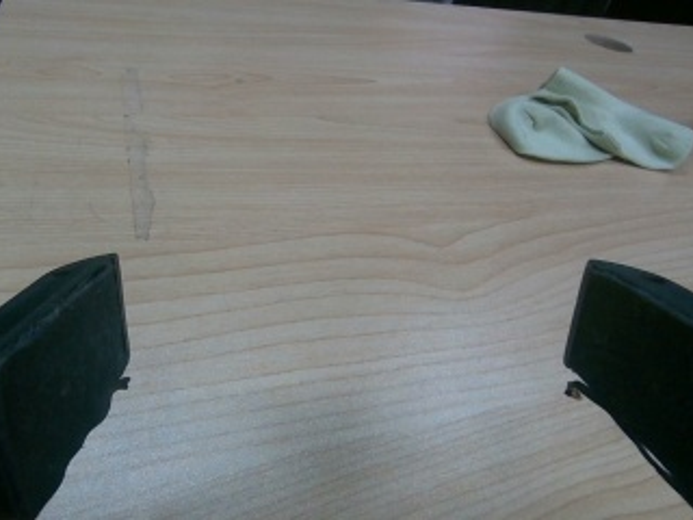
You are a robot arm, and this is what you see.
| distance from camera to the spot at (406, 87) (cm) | 32.8 |
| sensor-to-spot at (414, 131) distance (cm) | 28.0 |
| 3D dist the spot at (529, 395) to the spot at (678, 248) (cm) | 14.2 |
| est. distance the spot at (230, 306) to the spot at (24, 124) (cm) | 14.8 |
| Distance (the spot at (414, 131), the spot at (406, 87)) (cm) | 6.4 |
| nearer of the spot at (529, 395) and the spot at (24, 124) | spot at (529, 395) |
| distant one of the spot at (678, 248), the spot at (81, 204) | spot at (678, 248) |
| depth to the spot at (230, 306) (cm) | 15.8 |
